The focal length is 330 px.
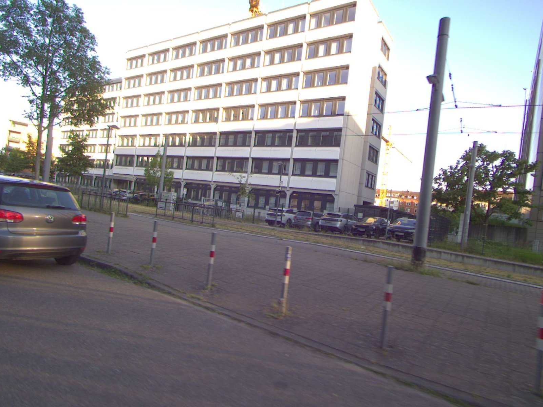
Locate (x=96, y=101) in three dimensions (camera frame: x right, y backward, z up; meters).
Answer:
(-5.56, -11.02, 3.13)

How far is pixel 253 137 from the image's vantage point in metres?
41.2

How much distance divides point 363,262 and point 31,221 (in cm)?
737

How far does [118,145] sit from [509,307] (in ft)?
204

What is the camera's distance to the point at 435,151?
8464mm

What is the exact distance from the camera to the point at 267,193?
39744 millimetres

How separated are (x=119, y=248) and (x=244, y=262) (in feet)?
9.87

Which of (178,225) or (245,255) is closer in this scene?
(245,255)

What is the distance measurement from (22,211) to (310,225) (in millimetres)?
19825

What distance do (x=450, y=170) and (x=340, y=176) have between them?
42.2 feet

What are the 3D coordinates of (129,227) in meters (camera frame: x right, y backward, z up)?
(-5.10, -12.27, -0.84)

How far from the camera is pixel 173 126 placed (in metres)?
50.2

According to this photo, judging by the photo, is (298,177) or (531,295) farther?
(298,177)

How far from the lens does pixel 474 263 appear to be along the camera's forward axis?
15.0m

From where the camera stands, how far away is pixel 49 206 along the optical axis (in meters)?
5.62

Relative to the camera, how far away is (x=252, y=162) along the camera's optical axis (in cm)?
4127

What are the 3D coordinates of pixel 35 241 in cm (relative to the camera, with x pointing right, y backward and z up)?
(-366, -536, -58)

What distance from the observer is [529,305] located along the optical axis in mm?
6155

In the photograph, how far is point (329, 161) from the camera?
35.3 meters

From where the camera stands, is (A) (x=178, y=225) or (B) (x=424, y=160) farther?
(A) (x=178, y=225)

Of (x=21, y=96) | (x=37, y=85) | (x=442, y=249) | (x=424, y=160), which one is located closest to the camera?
(x=424, y=160)

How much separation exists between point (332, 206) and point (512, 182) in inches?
642

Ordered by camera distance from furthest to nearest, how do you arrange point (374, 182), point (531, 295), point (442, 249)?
point (374, 182) > point (442, 249) > point (531, 295)
